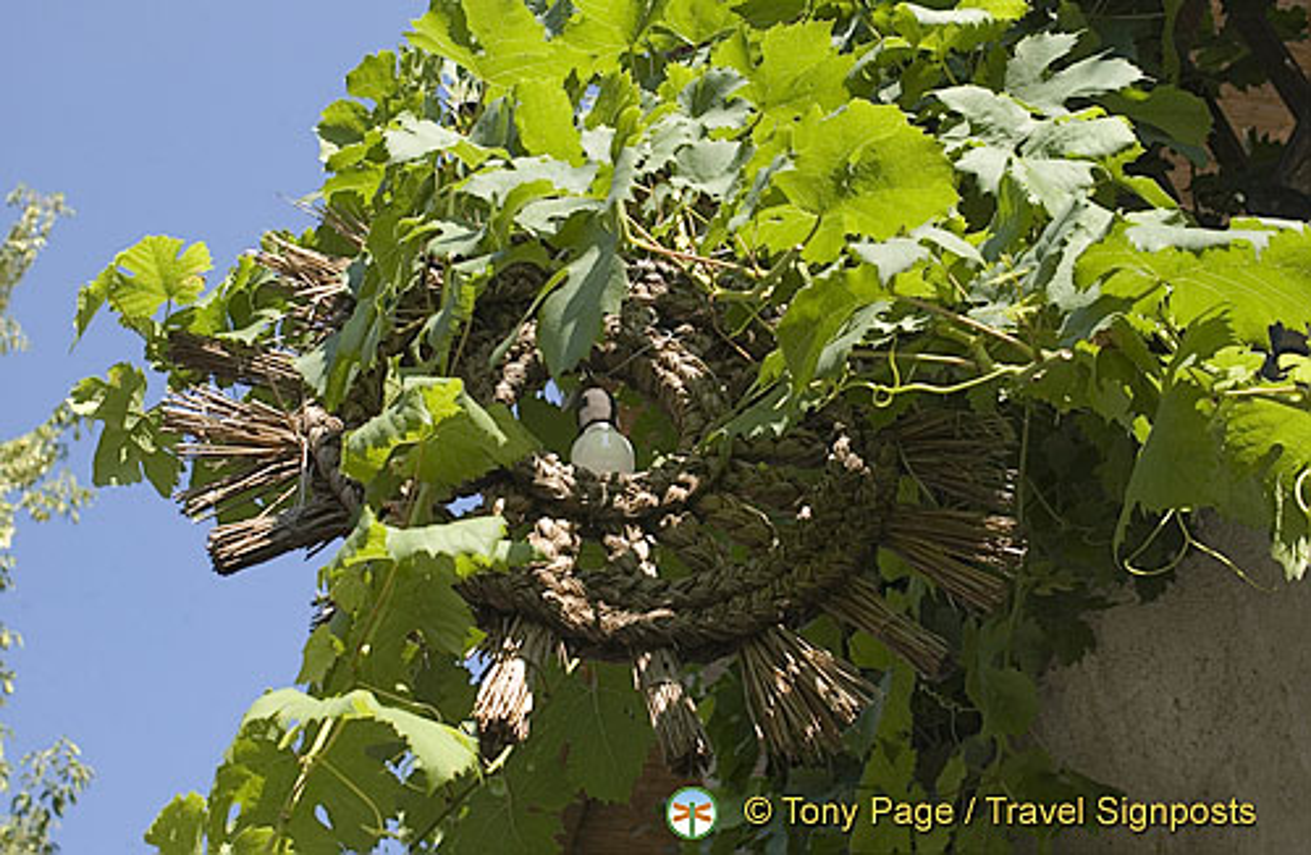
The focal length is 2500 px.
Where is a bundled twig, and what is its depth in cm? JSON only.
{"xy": [276, 533], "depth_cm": 211.6}
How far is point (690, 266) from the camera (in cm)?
223.2
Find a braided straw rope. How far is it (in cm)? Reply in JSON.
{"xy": [685, 512], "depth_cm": 212.0}
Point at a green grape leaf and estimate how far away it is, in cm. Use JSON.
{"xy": [365, 706], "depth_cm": 187.6}
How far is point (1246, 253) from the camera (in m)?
1.855
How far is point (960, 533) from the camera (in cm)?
216.4
